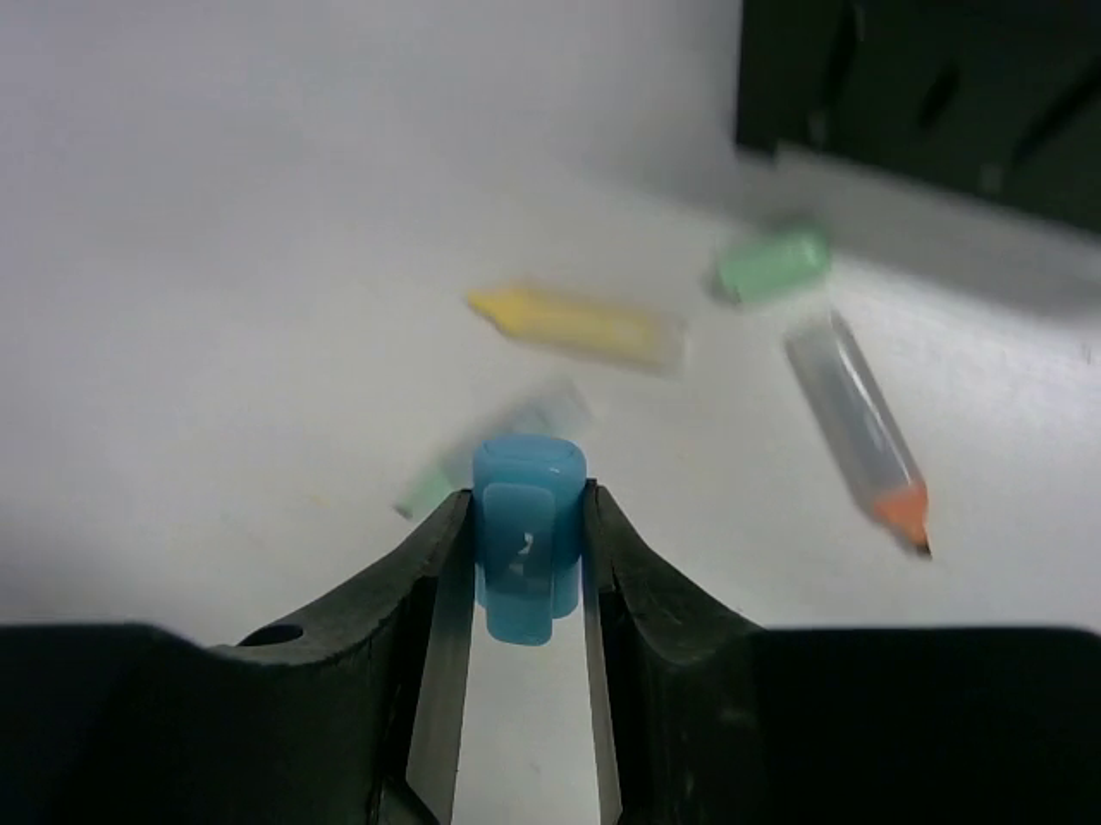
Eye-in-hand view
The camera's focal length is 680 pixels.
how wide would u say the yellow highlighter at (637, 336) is Approximately 2.3 centimetres
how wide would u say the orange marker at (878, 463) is Approximately 2.6 centimetres
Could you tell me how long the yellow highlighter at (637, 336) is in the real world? Approximately 9.9 centimetres
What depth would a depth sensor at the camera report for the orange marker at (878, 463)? Approximately 27.0 centimetres
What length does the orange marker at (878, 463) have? Approximately 10.3 centimetres
